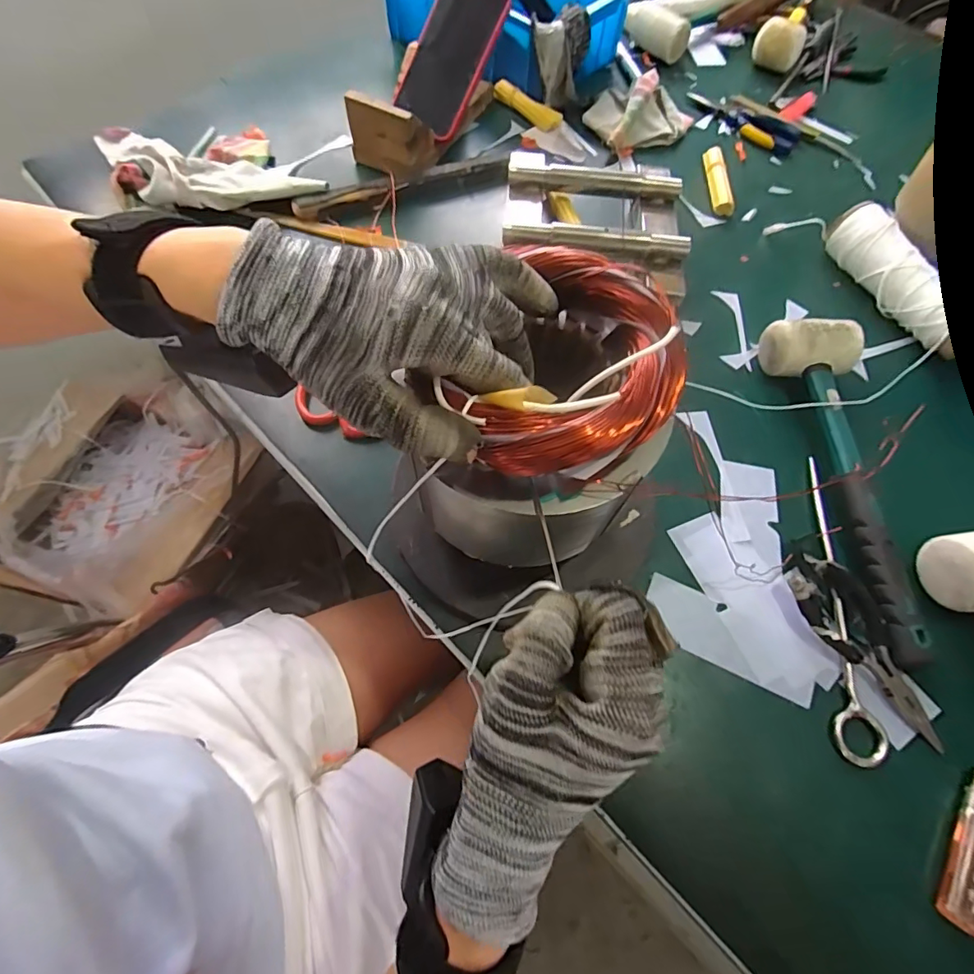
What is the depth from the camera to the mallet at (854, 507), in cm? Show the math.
Edge pixels: (822, 318), (899, 667)
True size across the view ≈ 27.7 cm
Size in pixels = √((899 − 822)² + (667 − 318)²) = 357 px
Focal length ≈ 500 px
Depth = focal length × true size / size in pixels = 500 × 27.7 / 357 = 38.8 cm
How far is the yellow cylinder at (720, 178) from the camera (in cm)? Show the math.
Edge pixels: (711, 147), (725, 218)
True size across the view ≈ 8.4 cm
Size in pixels = √((725 − 711)² + (218 − 147)²) = 72 px
Depth = focal length × true size / size in pixels = 500 × 8.4 / 72 = 58.3 cm
